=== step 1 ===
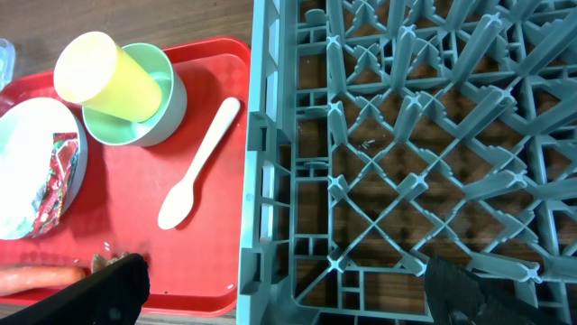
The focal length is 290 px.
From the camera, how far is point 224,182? About 31.4 centimeters from the camera.
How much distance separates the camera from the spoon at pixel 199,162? The spoon at pixel 199,162 sits about 31.4 centimeters away.
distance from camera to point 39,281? Around 32.9 centimeters.
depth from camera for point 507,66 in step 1 The camera is 25.1 centimeters from point 507,66 in step 1.
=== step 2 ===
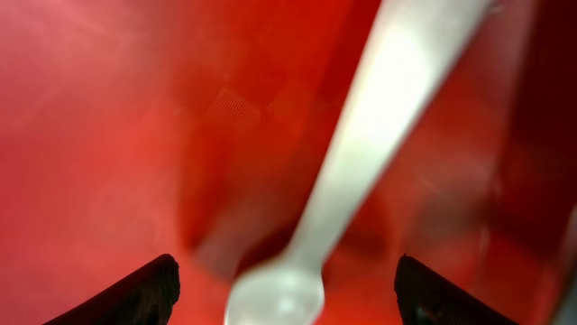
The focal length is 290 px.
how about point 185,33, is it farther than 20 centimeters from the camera No
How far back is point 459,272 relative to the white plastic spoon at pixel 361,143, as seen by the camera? Estimated 3.3 centimeters.
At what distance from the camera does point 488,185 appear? Its depth is about 8.9 centimeters.
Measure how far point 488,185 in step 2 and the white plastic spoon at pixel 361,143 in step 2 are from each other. I'd say 4.7 centimeters.
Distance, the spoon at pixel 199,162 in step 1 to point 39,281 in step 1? Roughly 23.1 centimeters.
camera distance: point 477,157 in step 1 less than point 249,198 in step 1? No
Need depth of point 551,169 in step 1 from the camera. Depth: 23.6 centimeters.
